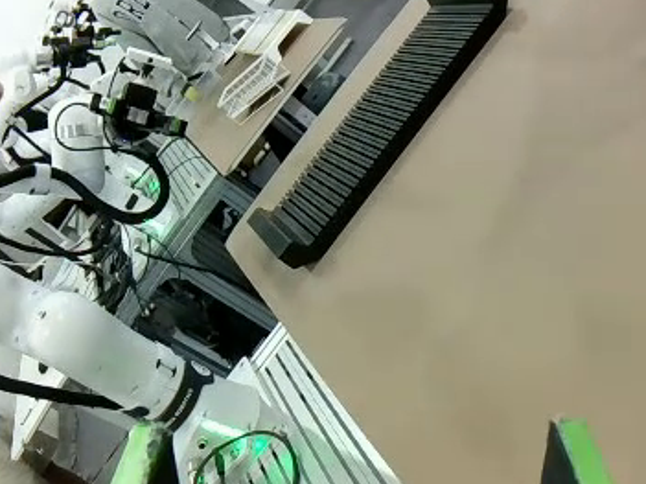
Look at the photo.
### Which one is farther, camera-wise: point (59, 177) or point (357, 184)?
point (59, 177)

### Find the distance between point (249, 389) and the camera.
1053 mm

### Give the depth of point (299, 115) relative to the camera.
2101 mm

### Are the camera and point (427, 11) separated by more than 1800 mm? Return a boolean.
false

### Which is further into the scene, point (227, 142) or point (372, 431)?
point (227, 142)

